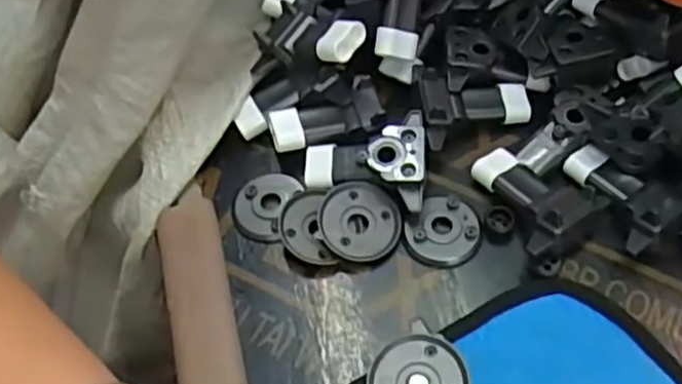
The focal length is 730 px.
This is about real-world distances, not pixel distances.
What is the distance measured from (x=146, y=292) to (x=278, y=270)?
100mm

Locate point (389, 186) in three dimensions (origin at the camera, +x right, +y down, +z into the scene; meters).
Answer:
(0.026, -0.003, 0.383)

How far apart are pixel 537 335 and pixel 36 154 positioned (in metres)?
0.31

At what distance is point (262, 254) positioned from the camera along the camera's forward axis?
0.38 metres

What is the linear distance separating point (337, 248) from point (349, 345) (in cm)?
5.0

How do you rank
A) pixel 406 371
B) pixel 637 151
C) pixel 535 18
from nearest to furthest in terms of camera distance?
pixel 406 371 → pixel 637 151 → pixel 535 18

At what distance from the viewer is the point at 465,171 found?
1.327 feet

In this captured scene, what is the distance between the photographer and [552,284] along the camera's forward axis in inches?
13.94

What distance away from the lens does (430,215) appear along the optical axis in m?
0.39

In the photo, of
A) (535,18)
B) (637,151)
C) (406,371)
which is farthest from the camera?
(535,18)

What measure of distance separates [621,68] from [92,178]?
308mm

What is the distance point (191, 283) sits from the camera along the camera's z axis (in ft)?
1.24

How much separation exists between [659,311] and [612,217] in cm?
5.4

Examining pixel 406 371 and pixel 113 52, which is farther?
pixel 113 52

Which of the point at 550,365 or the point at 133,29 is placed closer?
the point at 550,365

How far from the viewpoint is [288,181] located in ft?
1.32

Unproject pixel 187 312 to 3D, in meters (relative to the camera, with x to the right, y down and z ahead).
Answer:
(-0.074, 0.058, 0.364)

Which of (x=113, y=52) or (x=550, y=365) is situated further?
(x=113, y=52)

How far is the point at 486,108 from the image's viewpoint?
1.347ft

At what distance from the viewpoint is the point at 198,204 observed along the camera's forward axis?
39.9 centimetres

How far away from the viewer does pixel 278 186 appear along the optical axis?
1.314ft

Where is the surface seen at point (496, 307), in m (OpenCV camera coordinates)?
(0.076, 0.056, 0.353)

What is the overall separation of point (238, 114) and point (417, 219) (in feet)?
0.39
